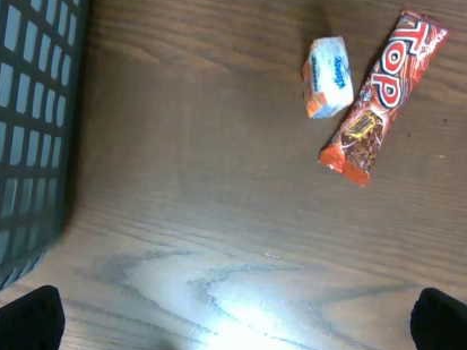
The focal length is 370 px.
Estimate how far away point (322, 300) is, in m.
0.36
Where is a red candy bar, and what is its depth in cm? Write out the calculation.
Location: (418, 35)
Edges: (341, 173), (430, 18)
Size in pixels = √((430 - 341)² + (173 - 18)²) = 179 px
Actual size ≈ 16.8 cm
Distance = focal length × actual size / size in pixels = 370 × 16.8 / 179 = 34.7 cm
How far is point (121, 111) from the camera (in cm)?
36.9
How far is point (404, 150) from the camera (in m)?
0.36
